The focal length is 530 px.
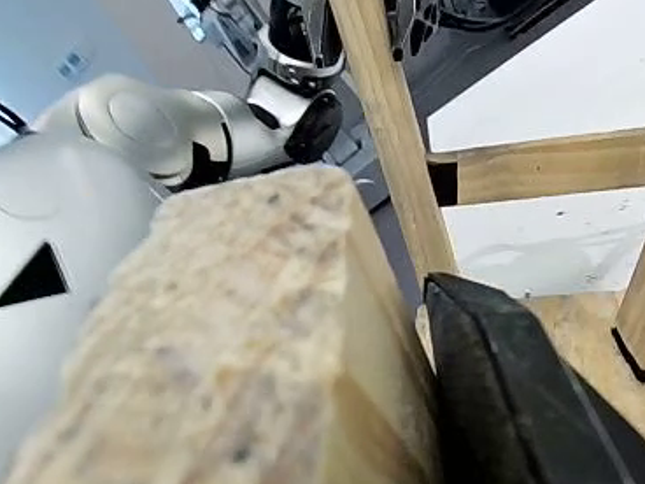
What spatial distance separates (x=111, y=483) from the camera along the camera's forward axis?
53mm

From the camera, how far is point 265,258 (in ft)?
0.214

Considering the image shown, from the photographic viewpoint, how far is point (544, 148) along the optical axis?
211 mm

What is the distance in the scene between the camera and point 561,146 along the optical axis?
0.210 m

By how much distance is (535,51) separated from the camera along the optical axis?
2.109 ft

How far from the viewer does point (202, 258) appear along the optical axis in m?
0.068

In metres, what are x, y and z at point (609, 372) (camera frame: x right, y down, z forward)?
(0.152, 0.069, 0.275)

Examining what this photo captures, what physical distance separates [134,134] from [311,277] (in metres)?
0.308

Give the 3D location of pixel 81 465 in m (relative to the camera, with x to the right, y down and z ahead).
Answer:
(-0.025, 0.023, 0.055)

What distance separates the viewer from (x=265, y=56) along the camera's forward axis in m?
0.462

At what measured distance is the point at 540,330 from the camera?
6.7cm

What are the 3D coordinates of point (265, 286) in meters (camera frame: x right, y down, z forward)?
(-0.007, 0.005, 0.062)

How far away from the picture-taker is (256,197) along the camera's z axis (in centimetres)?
7.5

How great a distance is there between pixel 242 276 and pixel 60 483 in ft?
0.093
